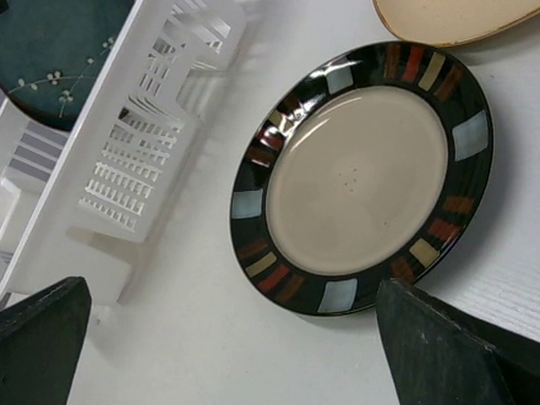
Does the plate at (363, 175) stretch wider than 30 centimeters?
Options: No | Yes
No
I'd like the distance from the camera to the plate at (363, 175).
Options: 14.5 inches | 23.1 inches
14.5 inches
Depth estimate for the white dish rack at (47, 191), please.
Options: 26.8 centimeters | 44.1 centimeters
44.1 centimeters
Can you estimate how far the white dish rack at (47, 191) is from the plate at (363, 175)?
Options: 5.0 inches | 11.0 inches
11.0 inches
